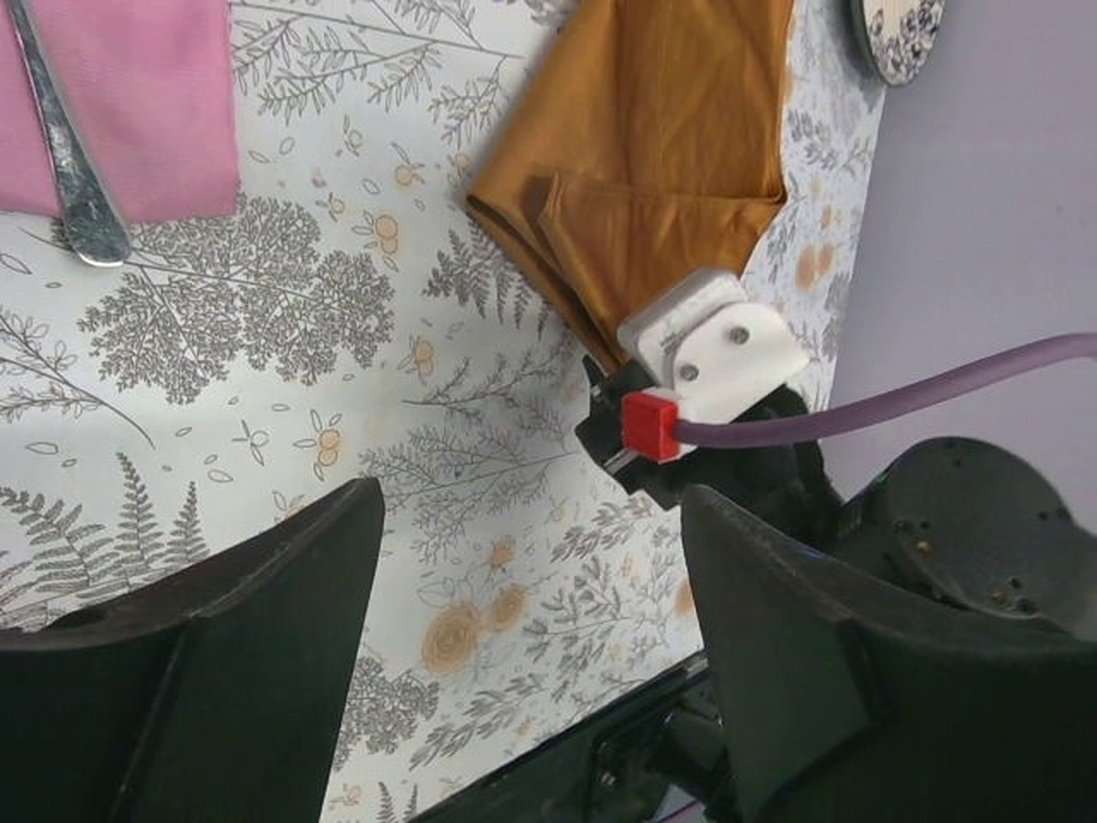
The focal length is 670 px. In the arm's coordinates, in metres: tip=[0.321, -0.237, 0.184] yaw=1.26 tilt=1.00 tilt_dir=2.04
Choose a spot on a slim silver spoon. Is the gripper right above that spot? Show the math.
Slim silver spoon: at (96, 235)
Spot straight below the gripper: (218, 394)
Error right in the picture: about -0.035 m
Error up in the picture: about 0.058 m
Picture right, in the arm's axes = (cos(yaw), sin(yaw)) = (cos(1.26), sin(1.26)) = (0.306, 0.952)
Picture up, in the arm's axes = (-sin(yaw), cos(yaw)) = (-0.952, 0.306)
Move = error right * picture right + error up * picture up = -0.035 * (0.306, 0.952) + 0.058 * (-0.952, 0.306) = (-0.066, -0.016) m
Goal = tip + move = (0.321, -0.237) + (-0.066, -0.016) = (0.255, -0.253) m
Distance to move = sqrt((-0.066)^2 + (-0.016)^2) = 0.068 m
Lined up (within 0.02 m)? 0.068 >= 0.02, so no
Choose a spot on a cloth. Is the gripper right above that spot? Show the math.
Cloth: at (143, 69)
Spot straight below the gripper: (218, 394)
Error right in the picture: about -0.017 m
Error up in the picture: about 0.109 m
Picture right, in the arm's axes = (cos(yaw), sin(yaw)) = (cos(1.26), sin(1.26)) = (0.306, 0.952)
Picture up, in the arm's axes = (-sin(yaw), cos(yaw)) = (-0.952, 0.306)
Move = error right * picture right + error up * picture up = -0.017 * (0.306, 0.952) + 0.109 * (-0.952, 0.306) = (-0.109, 0.017) m
Goal = tip + move = (0.321, -0.237) + (-0.109, 0.017) = (0.212, -0.220) m
Distance to move = sqrt((-0.109)^2 + 0.017^2) = 0.110 m
Lined up (within 0.02 m)? 0.110 >= 0.02, so no
